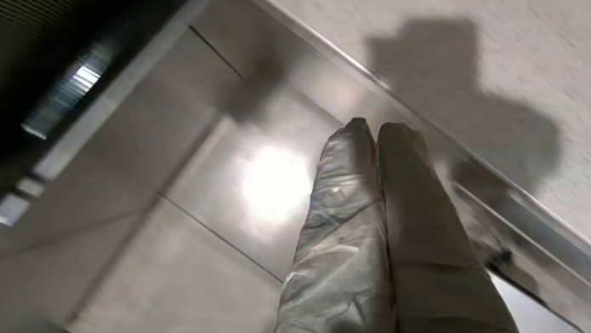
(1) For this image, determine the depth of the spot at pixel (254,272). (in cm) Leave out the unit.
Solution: 127.8
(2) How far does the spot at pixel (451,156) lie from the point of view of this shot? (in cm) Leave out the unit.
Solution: 38.0
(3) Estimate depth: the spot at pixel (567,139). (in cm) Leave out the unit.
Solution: 36.2
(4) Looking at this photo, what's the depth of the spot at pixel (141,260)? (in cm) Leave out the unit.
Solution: 130.0
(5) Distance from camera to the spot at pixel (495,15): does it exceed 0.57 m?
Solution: no
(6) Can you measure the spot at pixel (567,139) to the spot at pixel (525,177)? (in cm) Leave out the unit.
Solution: 3.8
